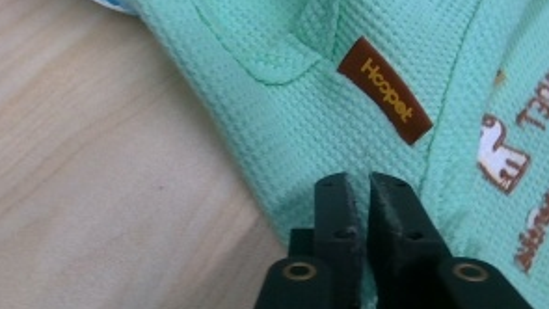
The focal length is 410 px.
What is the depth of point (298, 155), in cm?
10.0
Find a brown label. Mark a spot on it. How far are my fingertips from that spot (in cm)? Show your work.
Where the fingertips would meet: at (358, 209), depth ≈ 11.4 cm
Brown label: at (365, 67), depth ≈ 10.1 cm
Ahead = object depth - fingertip depth = 10.1 - 11.4 = -1.3 cm
Right of the fingertips ≈ 0.1 cm
Down from the fingertips ≈ -3.6 cm
Total distance = √(ahead² + right² + down²) = √((-1.3)² + 0.1² + (-3.6)²) = 3.8 cm
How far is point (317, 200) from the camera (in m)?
0.088
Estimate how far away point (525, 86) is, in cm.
11.7
